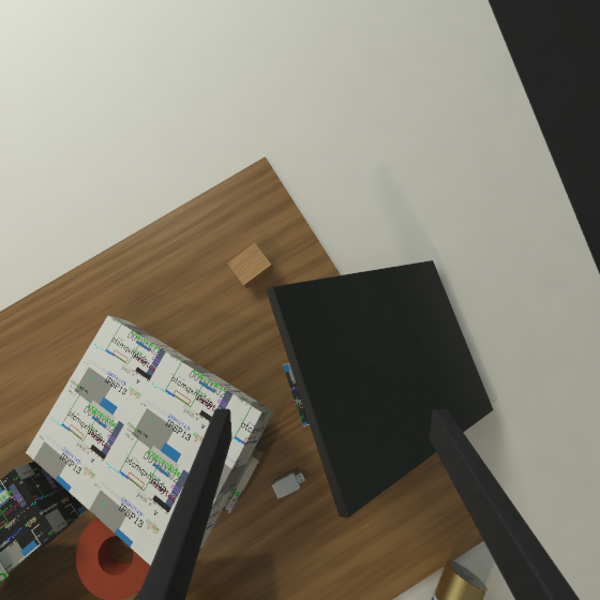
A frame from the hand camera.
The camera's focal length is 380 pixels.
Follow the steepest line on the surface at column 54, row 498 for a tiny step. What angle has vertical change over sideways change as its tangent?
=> Roughly 90 deg.
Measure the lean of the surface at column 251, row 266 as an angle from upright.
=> Roughly 90 deg.
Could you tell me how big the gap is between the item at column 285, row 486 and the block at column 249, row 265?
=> Roughly 18.0 centimetres.
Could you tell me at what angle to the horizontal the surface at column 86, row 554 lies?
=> Roughly 0 deg.
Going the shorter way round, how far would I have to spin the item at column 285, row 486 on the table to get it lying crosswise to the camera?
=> Roughly 26 deg.
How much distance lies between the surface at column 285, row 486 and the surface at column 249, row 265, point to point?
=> Roughly 20.9 centimetres.
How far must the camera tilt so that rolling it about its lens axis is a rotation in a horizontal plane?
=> Roughly 9 deg.
